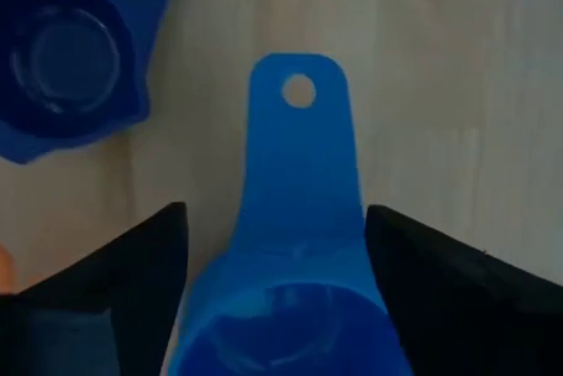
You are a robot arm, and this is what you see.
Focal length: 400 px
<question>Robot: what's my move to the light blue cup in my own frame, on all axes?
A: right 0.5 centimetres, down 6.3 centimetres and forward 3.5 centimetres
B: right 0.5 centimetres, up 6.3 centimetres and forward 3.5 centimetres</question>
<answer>A</answer>
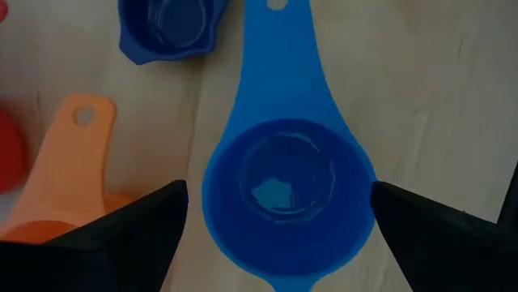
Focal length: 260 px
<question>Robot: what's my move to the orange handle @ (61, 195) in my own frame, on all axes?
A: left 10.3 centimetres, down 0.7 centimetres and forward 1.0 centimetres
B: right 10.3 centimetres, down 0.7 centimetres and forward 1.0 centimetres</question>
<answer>A</answer>
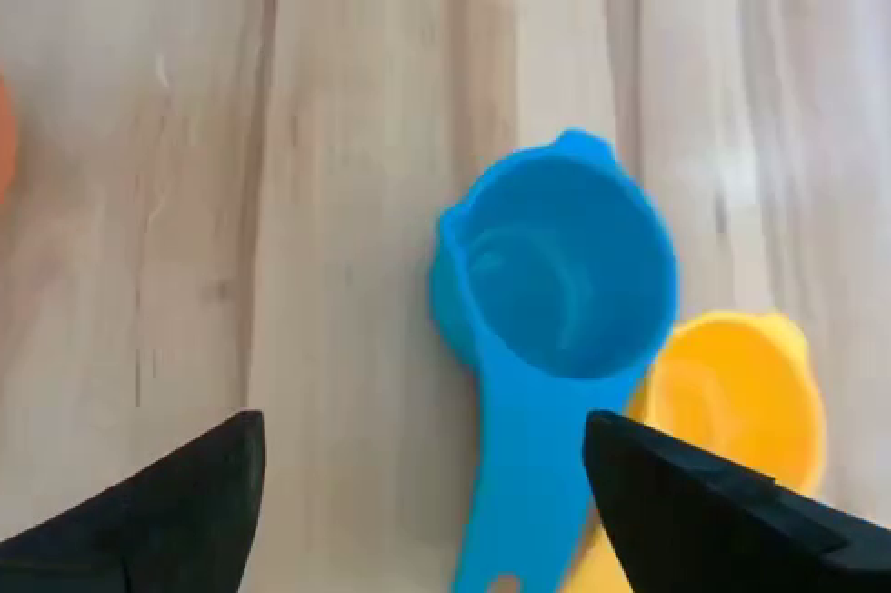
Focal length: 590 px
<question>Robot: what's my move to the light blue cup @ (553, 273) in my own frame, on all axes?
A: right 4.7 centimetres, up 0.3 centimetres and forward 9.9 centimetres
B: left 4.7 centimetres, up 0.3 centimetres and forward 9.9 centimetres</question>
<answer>A</answer>
